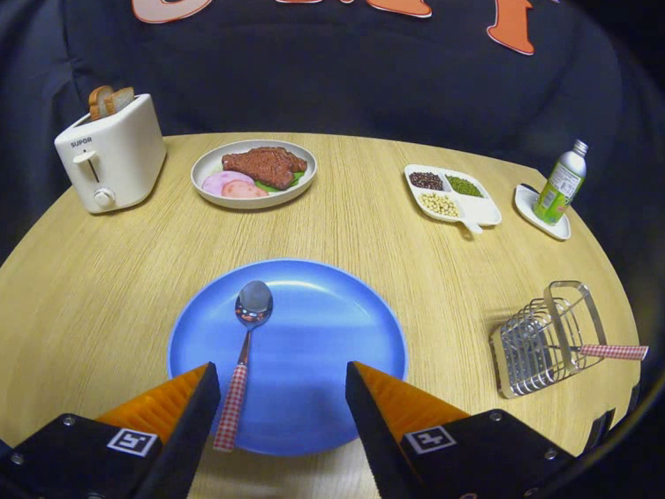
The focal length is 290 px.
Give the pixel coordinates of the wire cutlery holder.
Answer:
[545,338]

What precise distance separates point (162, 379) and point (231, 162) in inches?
15.29

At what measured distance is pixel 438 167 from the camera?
50.1 cm

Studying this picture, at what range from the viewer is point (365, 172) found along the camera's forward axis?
0.495 meters

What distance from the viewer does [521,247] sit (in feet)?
1.278

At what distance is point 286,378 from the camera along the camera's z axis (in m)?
0.223

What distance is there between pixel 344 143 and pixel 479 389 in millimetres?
556

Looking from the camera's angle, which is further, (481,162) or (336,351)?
(481,162)

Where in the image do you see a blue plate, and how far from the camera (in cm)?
(328, 338), 25.8 cm

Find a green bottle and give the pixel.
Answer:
(560, 183)

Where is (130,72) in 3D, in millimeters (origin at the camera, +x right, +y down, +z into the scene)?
(-506, -558, 485)

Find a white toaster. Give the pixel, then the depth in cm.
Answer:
[112,154], 29.2 cm

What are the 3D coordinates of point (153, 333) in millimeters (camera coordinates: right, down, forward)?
(-174, 97, 235)

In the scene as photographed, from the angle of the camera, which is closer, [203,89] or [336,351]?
[336,351]

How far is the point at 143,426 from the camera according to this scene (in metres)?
0.069

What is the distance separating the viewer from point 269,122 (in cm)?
63.9

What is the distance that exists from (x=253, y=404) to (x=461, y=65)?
31.48 inches

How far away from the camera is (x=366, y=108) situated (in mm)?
610

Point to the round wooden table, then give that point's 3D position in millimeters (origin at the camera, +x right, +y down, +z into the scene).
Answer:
(99, 294), at (-267, 61, 252)

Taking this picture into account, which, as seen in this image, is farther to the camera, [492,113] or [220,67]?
[492,113]

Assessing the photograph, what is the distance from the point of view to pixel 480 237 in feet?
1.303

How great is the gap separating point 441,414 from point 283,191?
39.4 cm

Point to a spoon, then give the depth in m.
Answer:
[244,356], 0.221 m
